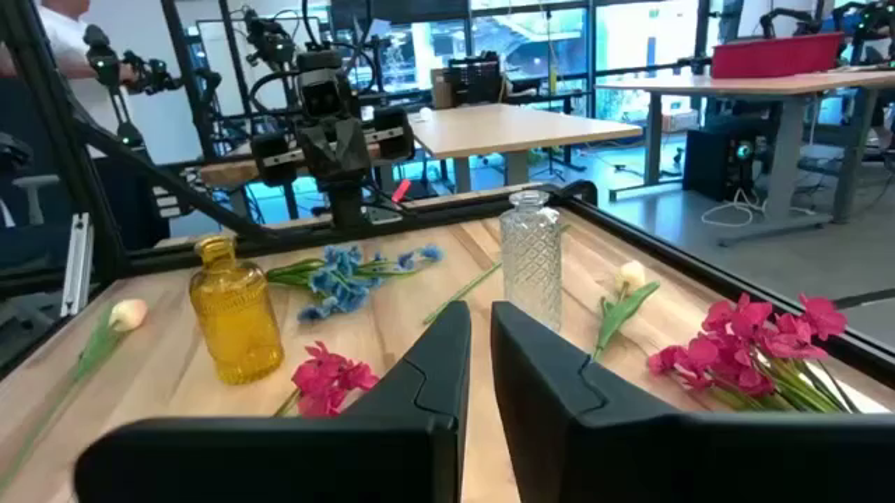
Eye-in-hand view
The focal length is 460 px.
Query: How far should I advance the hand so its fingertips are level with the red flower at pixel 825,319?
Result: About 20 centimetres
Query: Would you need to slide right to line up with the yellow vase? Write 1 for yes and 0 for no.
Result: 0
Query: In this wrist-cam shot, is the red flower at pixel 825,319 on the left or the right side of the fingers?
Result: Right
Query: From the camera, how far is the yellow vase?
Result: About 38 centimetres
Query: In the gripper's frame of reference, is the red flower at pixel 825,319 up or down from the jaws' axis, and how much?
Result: 11 centimetres down
